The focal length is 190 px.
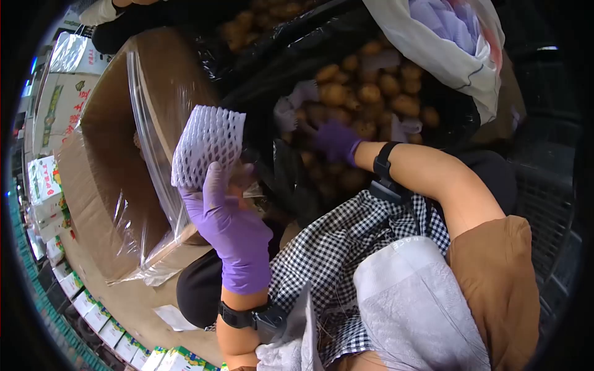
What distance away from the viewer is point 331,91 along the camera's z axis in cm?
38.7

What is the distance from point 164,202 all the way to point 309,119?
35.6 centimetres

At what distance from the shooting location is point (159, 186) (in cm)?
25.1

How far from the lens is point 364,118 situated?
0.451m

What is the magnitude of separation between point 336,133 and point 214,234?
1.022 feet

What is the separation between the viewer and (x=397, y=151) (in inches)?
10.05

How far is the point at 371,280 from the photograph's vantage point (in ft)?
0.569

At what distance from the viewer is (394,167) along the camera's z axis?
0.262 m

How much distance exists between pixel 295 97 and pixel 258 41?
0.607 ft

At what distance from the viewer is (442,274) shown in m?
0.119

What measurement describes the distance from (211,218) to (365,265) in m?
0.165

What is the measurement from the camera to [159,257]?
0.943 feet

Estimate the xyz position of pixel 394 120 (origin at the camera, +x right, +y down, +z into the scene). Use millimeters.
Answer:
(221, -149, 382)

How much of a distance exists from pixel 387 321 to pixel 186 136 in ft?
0.916

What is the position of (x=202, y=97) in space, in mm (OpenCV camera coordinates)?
(-177, -160, 290)

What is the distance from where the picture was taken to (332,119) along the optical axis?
40.5 cm

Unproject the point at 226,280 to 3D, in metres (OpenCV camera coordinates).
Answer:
(-0.079, 0.104, 0.176)
